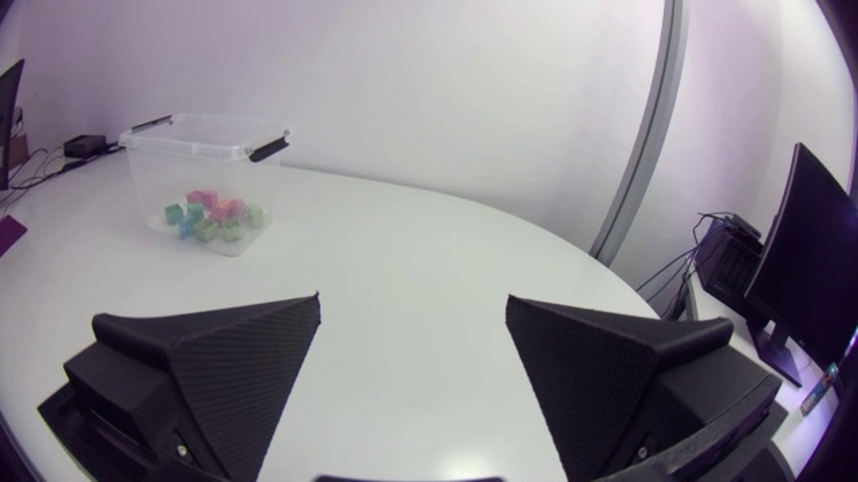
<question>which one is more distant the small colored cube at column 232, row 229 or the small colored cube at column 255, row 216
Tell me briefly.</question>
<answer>I'd go with the small colored cube at column 255, row 216.</answer>
